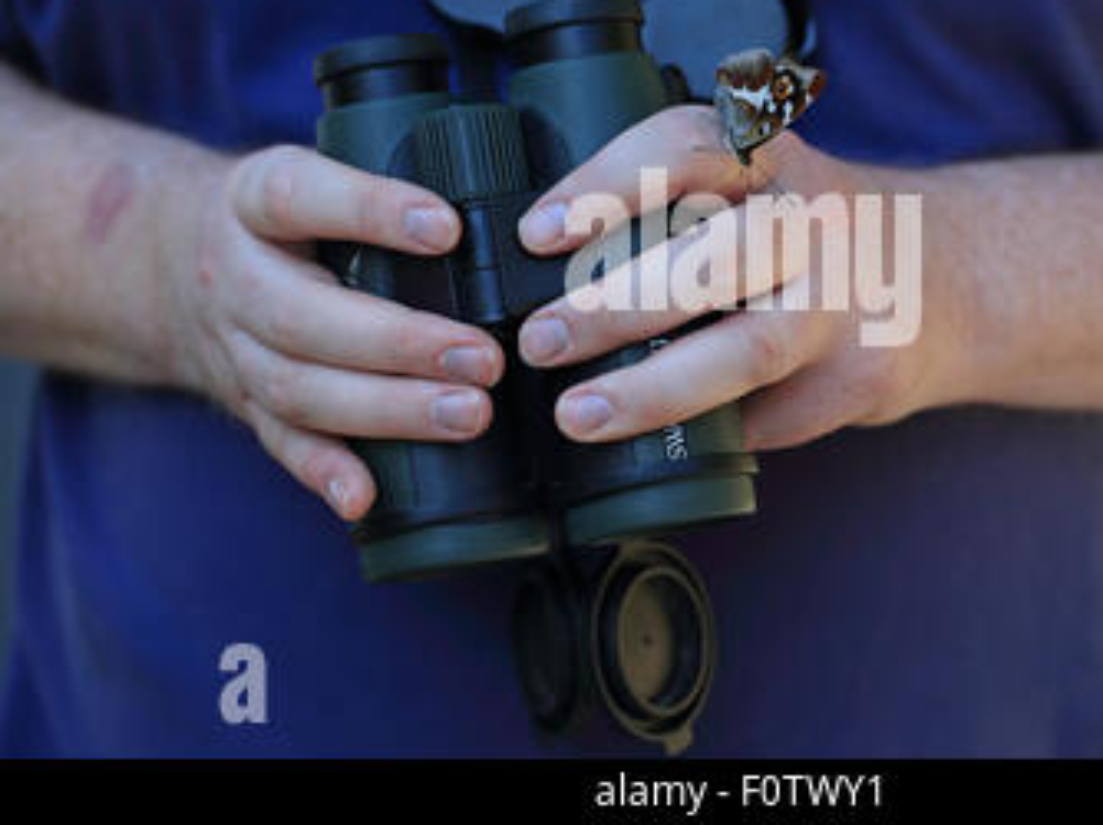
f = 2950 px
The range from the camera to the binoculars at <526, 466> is 32.6 inches.
